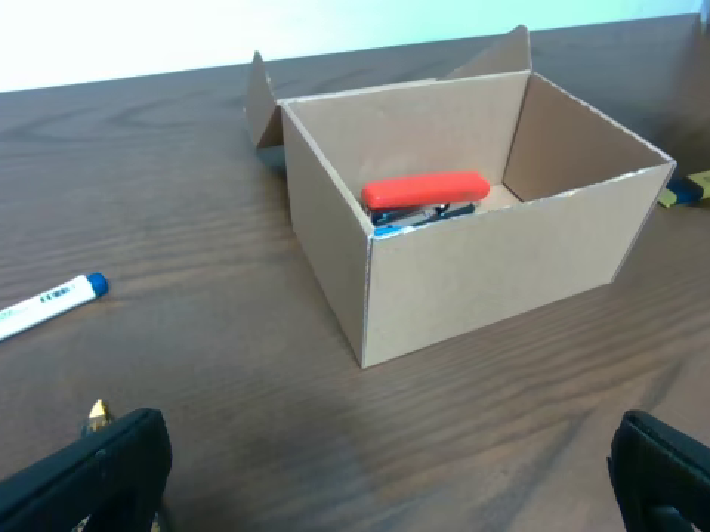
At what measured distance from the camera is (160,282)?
0.32 metres

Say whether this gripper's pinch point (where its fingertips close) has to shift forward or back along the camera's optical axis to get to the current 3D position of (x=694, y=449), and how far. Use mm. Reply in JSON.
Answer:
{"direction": "back", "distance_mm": 23}

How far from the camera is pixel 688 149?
1.534 ft

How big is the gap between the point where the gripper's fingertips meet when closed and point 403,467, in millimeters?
153

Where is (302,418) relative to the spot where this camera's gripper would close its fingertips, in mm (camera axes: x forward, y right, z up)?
(156, -32, -45)

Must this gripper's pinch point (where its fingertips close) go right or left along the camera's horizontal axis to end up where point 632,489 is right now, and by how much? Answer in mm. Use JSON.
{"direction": "right", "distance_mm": 46}

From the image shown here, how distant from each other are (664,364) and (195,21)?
1.830 feet

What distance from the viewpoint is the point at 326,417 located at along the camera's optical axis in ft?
0.82

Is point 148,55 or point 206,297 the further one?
point 148,55

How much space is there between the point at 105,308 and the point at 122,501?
0.804ft

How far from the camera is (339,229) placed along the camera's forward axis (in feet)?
0.80

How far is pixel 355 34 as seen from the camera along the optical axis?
0.62 m

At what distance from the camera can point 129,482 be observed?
0.09 m

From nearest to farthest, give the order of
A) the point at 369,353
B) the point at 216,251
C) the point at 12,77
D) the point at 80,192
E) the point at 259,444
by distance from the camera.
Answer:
1. the point at 259,444
2. the point at 369,353
3. the point at 216,251
4. the point at 80,192
5. the point at 12,77

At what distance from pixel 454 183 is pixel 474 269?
12.4 cm

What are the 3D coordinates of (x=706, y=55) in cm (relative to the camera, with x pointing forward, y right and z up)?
(67.7, 52.4, 31.5)

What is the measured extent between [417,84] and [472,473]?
9.47 inches

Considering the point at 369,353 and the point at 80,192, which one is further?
the point at 80,192

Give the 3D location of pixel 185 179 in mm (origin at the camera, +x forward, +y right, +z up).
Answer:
(405, -139, 71)

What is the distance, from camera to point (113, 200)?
38.2cm

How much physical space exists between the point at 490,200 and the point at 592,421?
0.658ft

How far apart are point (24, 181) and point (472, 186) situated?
1.159 feet

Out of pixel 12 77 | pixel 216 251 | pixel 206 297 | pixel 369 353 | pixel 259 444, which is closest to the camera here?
pixel 259 444

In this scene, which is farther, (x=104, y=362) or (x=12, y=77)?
(x=12, y=77)

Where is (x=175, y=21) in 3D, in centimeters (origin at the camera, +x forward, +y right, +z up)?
(53.3, -19.5, 26.6)

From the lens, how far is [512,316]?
0.992ft

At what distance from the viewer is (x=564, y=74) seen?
1.962 ft
